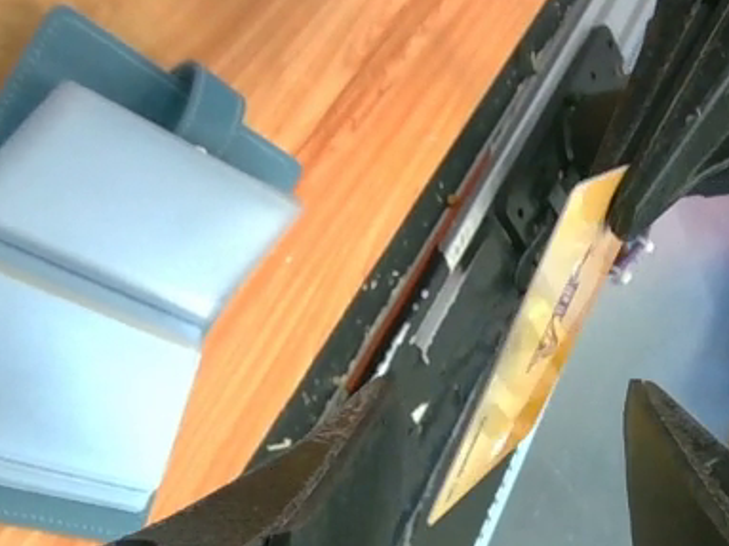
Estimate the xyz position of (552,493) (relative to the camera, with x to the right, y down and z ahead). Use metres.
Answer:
(0.119, 0.140, 0.505)

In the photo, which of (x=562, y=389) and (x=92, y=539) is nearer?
(x=92, y=539)

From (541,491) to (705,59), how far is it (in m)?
0.387

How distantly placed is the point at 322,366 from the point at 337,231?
0.207 feet

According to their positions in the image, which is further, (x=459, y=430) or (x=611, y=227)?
(x=459, y=430)

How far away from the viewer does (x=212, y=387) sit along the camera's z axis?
343 millimetres

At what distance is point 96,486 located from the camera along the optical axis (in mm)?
294

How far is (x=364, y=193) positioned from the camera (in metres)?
0.408

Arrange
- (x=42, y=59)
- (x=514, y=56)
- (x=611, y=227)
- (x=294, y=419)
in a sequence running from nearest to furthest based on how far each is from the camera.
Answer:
(x=611, y=227) < (x=42, y=59) < (x=294, y=419) < (x=514, y=56)

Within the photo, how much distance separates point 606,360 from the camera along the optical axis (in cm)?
56.3

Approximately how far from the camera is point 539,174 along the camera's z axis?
0.507 metres

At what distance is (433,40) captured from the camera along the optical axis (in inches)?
17.78

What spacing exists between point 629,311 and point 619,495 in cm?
13.6

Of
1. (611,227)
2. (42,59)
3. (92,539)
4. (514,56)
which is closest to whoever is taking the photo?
(611,227)

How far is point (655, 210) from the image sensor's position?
0.171 metres

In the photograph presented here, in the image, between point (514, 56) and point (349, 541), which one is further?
point (514, 56)

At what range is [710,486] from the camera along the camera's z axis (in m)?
0.087

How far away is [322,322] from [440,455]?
0.341ft

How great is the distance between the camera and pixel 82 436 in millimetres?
292

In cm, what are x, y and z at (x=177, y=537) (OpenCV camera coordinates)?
(-1.7, 2.5, 8.0)

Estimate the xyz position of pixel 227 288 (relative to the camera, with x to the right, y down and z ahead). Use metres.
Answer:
(-0.049, 0.006, 0.324)

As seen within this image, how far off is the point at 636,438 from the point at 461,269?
33.3 centimetres
